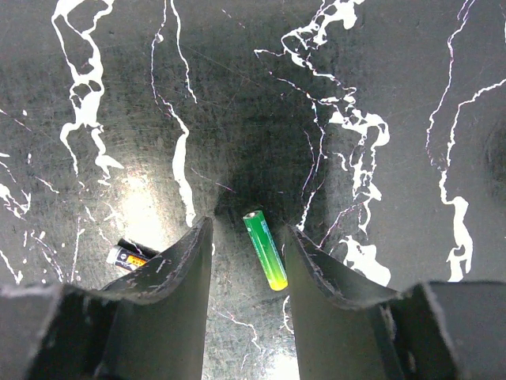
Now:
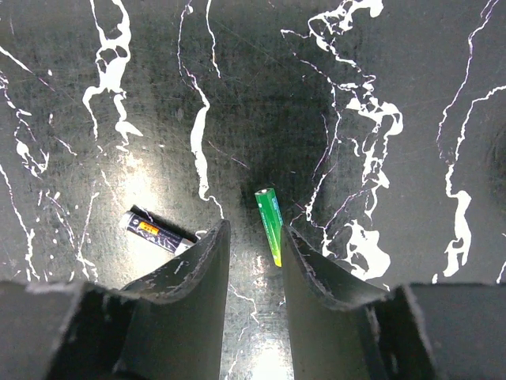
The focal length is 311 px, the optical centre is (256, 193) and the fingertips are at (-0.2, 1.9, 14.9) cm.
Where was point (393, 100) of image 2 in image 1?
[376, 111]
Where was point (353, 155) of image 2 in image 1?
[340, 170]
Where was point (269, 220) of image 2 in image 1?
[260, 243]
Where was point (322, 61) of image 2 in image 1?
[300, 77]
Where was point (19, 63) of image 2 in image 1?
out of view
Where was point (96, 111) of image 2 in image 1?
[75, 147]
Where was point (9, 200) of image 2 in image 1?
out of view
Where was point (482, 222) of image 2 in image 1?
[482, 226]
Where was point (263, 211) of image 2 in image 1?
[252, 235]
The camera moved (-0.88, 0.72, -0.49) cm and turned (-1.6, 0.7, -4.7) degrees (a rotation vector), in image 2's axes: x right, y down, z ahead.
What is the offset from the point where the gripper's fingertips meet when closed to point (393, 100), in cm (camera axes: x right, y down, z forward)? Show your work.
Same point in image 1: (376, 111)
Lens distortion: small
Corrected for the turn = (376, 111) rotated by (1.6, -0.7, 4.7) degrees = (379, 112)
Disparity in x = 379 - 393 = -14 px
Pixels from centre = 379 - 256 = 123 px
Depth = (focal length * move right - pixels from centre * move ahead) / disparity = (311 * (-0.88) - 123 * (-0.49)) / (-14) = (-273.68 - (-60.27)) / (-14) = -213.41 / (-14) = 15.2 cm
Right of the camera = (x - centre x) * depth / focal length = (393 - 256) * 15.2 / 311 = 6.7 cm
Down from the camera = (y - centre y) * depth / focal length = (100 - 193) * 15.2 / 311 = -4.5 cm
Offset = (right, down, depth) - fingertips = (6.7, -4.5, 15.2) - (-0.2, 1.9, 14.9) = (6.9, -6.4, 0.3) cm
Between the fingers? no
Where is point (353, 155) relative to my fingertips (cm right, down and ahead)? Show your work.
Same point in image 1: (340, 170)
Lens distortion: small
Corrected for the turn = (340, 170) rotated by (1.6, -0.7, 4.7) degrees = (338, 168)
Disparity in x = 338 - 353 = -15 px
Pixels from centre = 338 - 256 = 82 px
Depth = (focal length * move right - pixels from centre * move ahead) / disparity = (311 * (-0.88) - 82 * (-0.49)) / (-15) = (-273.68 - (-40.18)) / (-15) = -233.5 / (-15) = 15.6 cm
Right of the camera = (x - centre x) * depth / focal length = (353 - 256) * 15.6 / 311 = 4.9 cm
Down from the camera = (y - centre y) * depth / focal length = (155 - 193) * 15.6 / 311 = -1.9 cm
Offset = (right, down, depth) - fingertips = (4.9, -1.9, 15.6) - (-0.2, 1.9, 14.9) = (5.1, -3.8, 0.7) cm
Between the fingers? no
